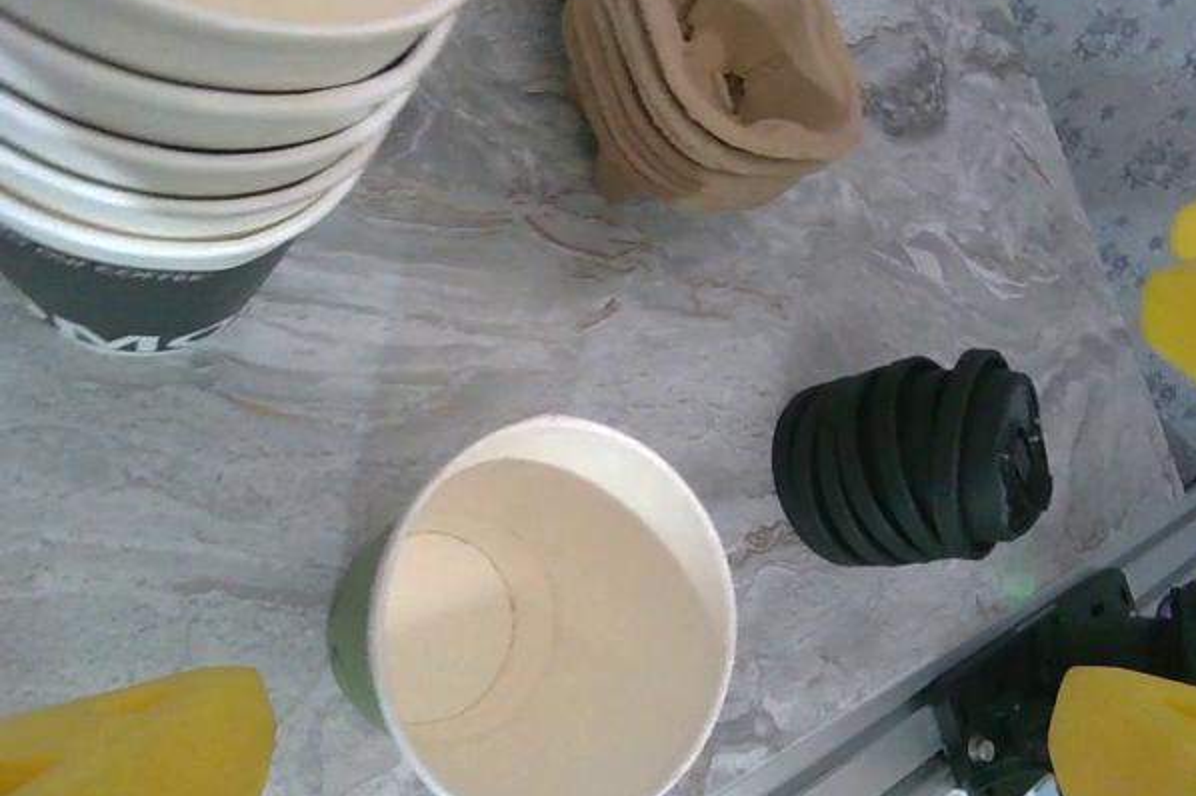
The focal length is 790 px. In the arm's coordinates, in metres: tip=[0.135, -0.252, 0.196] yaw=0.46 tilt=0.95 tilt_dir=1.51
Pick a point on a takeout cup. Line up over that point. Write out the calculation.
Takeout cup: pixel (551, 627)
Going straight down, the gripper lands at: (317, 695)
Offset right in the image ≈ 0.064 m
Offset up in the image ≈ 0.022 m
Image right, in the arm's axes = (cos(yaw), sin(yaw)) = (cos(0.46), sin(0.46)) = (0.896, 0.444)
Image up, in the arm's axes = (-sin(yaw), cos(yaw)) = (-0.444, 0.896)
Move = offset right × image right + offset up × image up = 0.064 × (0.896, 0.444) + 0.022 × (-0.444, 0.896) = (0.048, 0.048) m
Target = tip + move = (0.135, -0.252) + (0.048, 0.048) = (0.183, -0.204) m
Distance to move = √(0.048² + 0.048²) = 0.068 m
Already lined up (within 0.02 m)? 0.068 ≥ 0.02, so no
